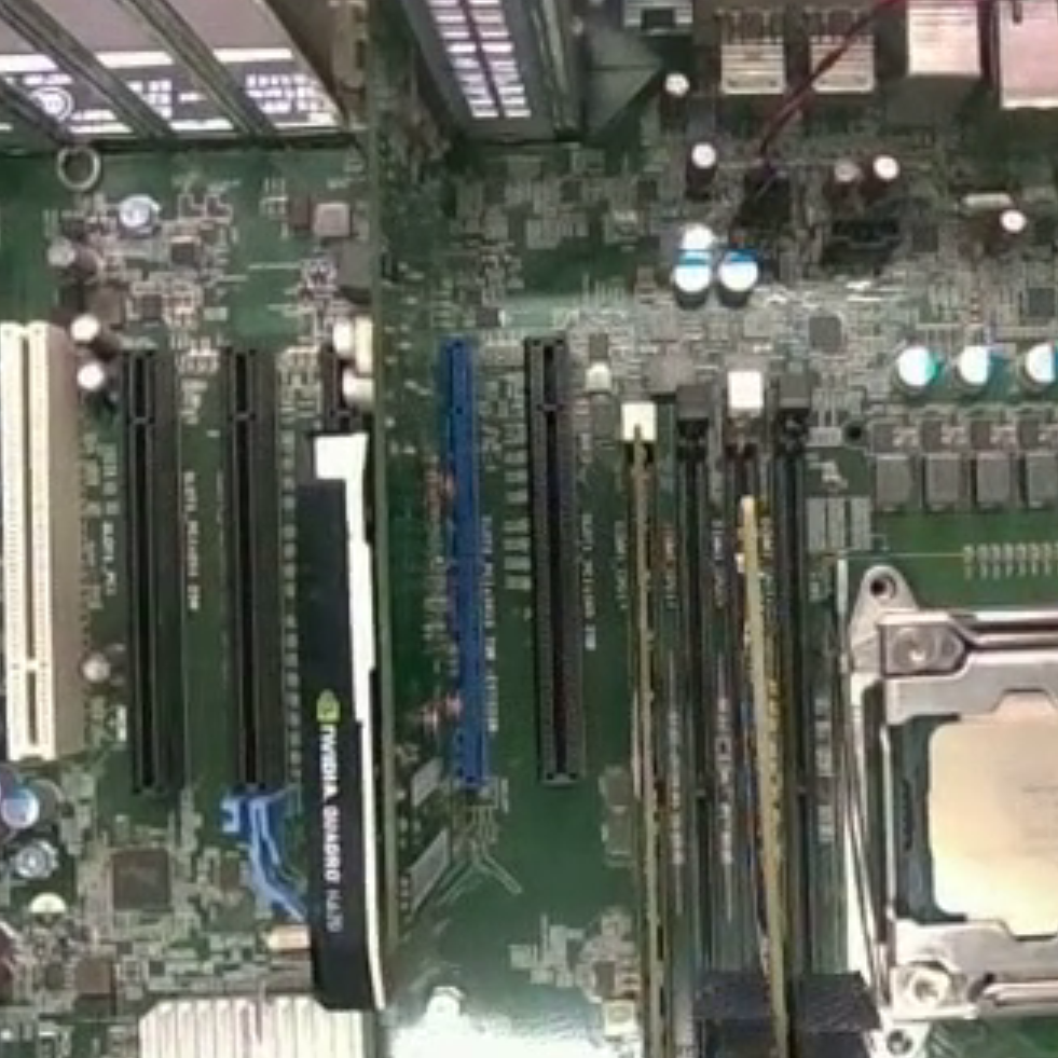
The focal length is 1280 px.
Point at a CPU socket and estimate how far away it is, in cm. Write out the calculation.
Location: (1033, 862)
Endpoints: (1027, 609), (1036, 1013)
Size in the image = √((1036 − 1027)² + (1013 − 609)²) = 404 px
Actual size ≈ 8.3 cm
Distance from the camera = focal length × actual size ÷ size in the image = 1280 × 8.3 ÷ 404 = 26.3 cm
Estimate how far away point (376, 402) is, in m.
0.19
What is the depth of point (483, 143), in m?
0.27
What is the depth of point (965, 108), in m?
0.26
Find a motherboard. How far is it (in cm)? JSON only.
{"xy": [616, 587], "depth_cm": 26.5}
